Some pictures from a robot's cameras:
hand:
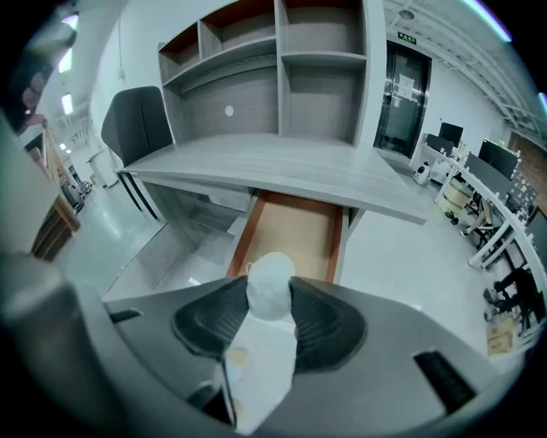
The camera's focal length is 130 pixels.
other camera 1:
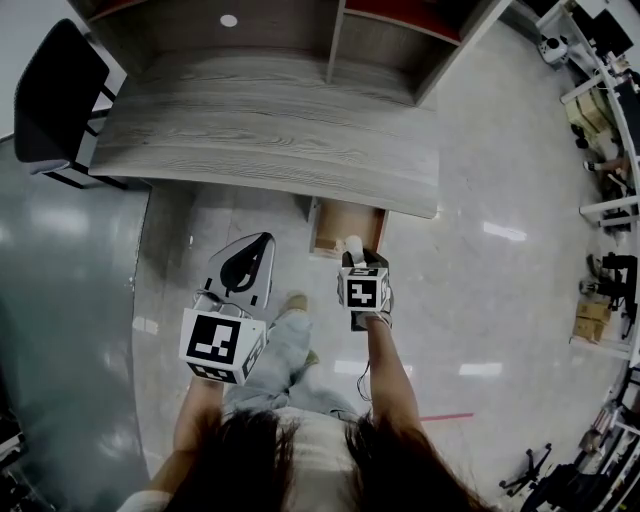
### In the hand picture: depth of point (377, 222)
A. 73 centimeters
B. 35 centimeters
A

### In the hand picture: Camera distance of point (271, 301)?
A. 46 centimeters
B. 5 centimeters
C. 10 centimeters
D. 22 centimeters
C

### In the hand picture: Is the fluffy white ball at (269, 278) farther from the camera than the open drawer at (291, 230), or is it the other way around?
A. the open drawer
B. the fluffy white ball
A

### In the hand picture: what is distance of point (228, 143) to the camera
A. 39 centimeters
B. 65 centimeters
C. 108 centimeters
A

